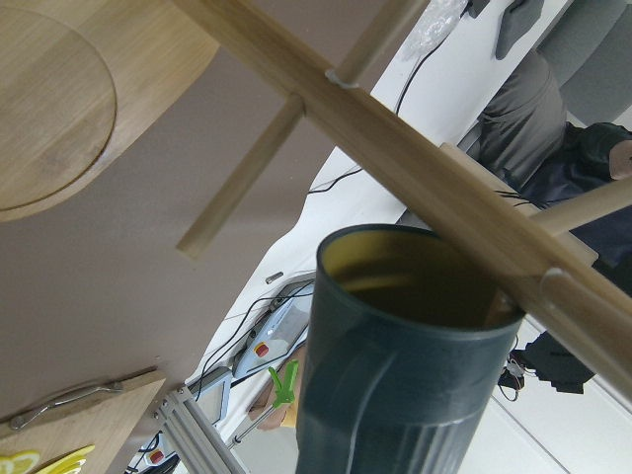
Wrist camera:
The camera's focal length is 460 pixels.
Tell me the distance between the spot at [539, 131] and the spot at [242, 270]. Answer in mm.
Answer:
Approx. 1022 mm.
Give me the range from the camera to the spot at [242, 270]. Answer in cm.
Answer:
Approx. 55.2 cm.
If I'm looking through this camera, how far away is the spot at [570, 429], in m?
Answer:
Approx. 2.194 m.
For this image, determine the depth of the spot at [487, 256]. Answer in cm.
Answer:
Approx. 15.3 cm.
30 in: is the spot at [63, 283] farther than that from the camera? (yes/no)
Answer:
No.
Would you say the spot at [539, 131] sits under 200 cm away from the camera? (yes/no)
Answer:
Yes.
